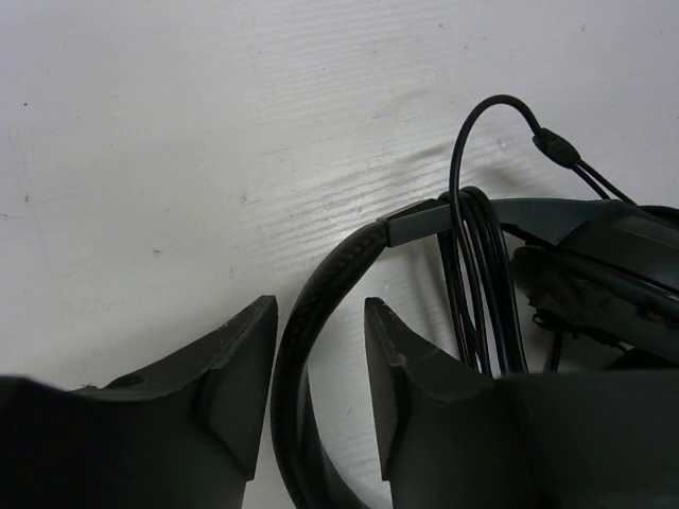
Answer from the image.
> What's the depth of pixel <395, 194> in this frame?
About 19.6 cm
> Estimate how far pixel <22, 358> lies from pixel <205, 426> in the physical scene.
About 14.9 cm
> Depth estimate for pixel <22, 358>, please.
About 17.4 cm
> Camera distance of pixel <94, 191>?
About 18.0 cm
> Estimate the distance between the camera and pixel <293, 238>.
About 18.9 cm
> For this image, determine the depth of pixel <605, 88>.
About 21.0 cm
